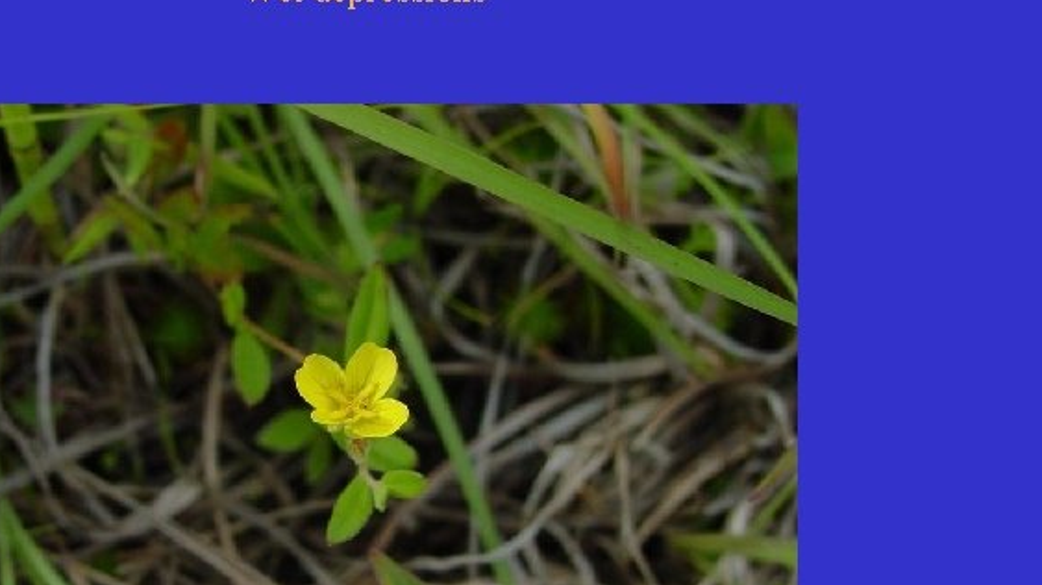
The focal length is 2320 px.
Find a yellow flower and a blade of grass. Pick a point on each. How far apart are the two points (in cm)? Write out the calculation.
Yellow flower: at (354, 391), depth ≈ 32.5 cm
Blade of grass: at (419, 369), depth ≈ 35.8 cm
Difference in the image plane ≈ 1.1 cm
Depth difference = 35.8 - 32.5 = 3.3 cm
Distance = √(difference in the image plane² + depth difference²) = √(1.1² + 3.3²) = 3.5 cm
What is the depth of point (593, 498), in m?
0.377
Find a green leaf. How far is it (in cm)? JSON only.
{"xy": [550, 204], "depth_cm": 33.0}
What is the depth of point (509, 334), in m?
0.379
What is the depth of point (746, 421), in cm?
37.6
